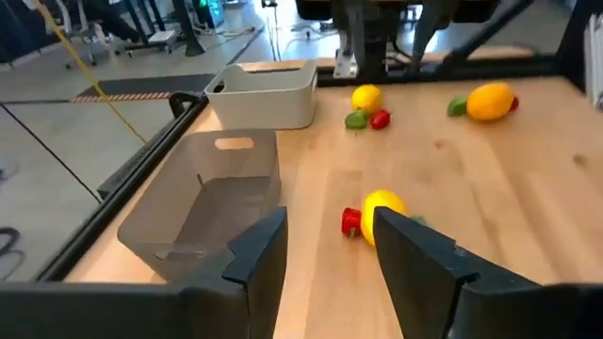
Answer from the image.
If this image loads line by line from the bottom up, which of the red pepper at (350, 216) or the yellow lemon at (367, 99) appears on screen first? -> the red pepper
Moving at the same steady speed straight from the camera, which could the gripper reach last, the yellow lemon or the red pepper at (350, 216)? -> the yellow lemon
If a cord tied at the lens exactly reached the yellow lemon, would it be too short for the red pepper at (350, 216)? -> no
